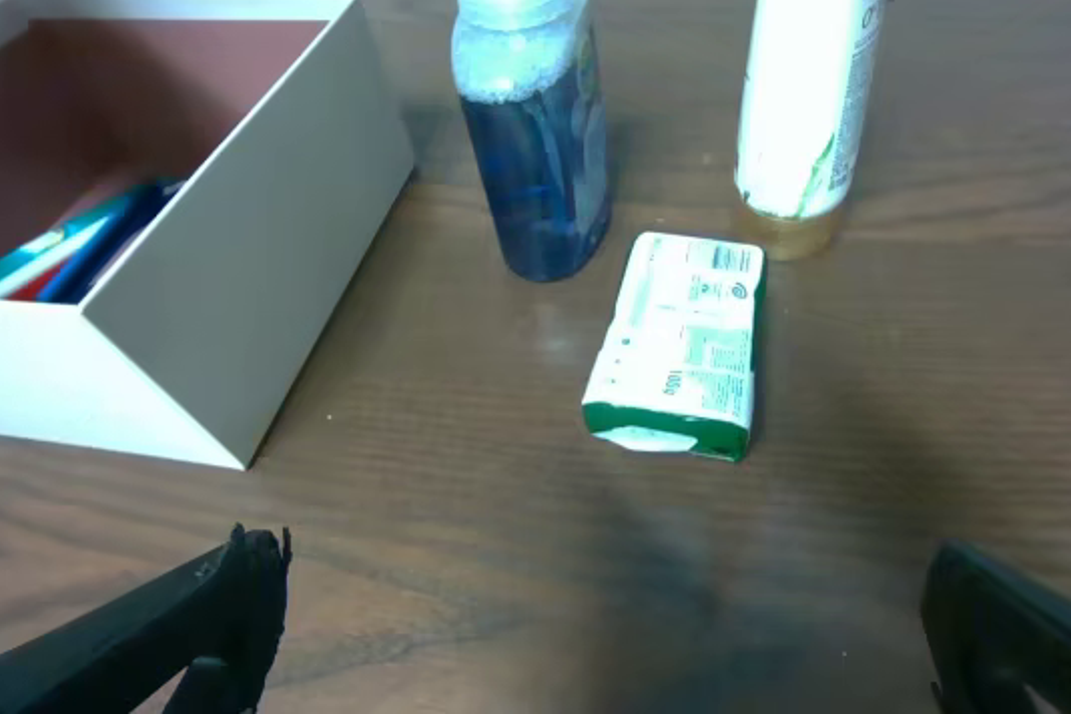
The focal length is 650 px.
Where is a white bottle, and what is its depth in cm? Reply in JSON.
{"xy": [813, 53], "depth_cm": 21.8}
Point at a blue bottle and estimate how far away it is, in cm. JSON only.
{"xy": [528, 81], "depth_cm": 22.0}
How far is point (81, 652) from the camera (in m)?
0.061
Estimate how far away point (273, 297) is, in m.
0.246
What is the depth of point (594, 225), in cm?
29.0
